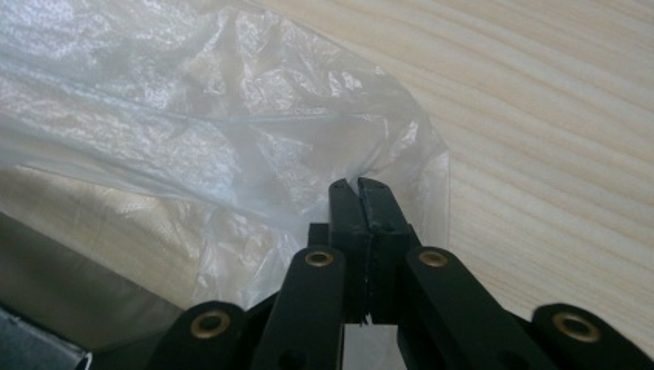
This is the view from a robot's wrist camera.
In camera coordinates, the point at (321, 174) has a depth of 4.9 inches.
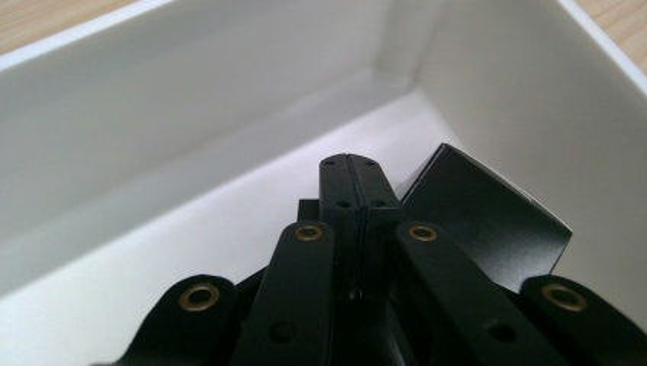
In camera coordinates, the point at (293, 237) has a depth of 2.9 inches.
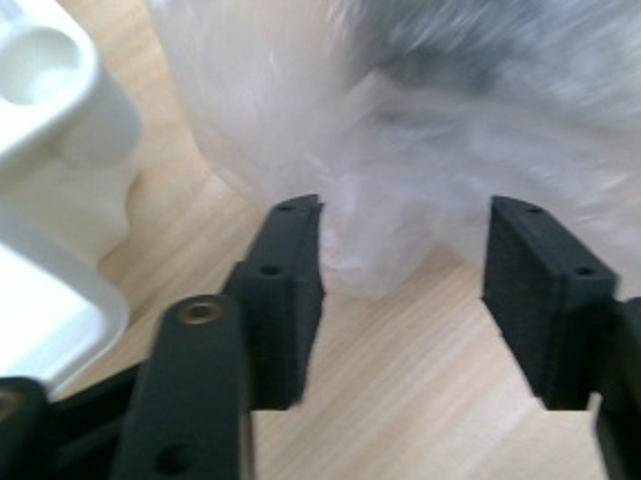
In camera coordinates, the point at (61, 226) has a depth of 4.8 inches.
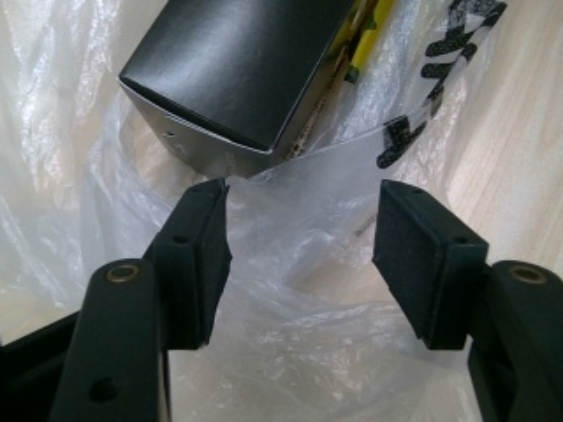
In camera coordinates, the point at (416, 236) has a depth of 3.2 inches.
